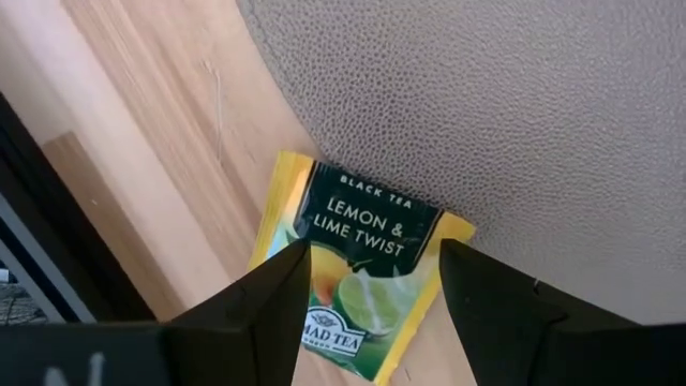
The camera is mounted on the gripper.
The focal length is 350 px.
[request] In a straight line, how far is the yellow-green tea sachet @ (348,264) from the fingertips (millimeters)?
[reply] 10 mm
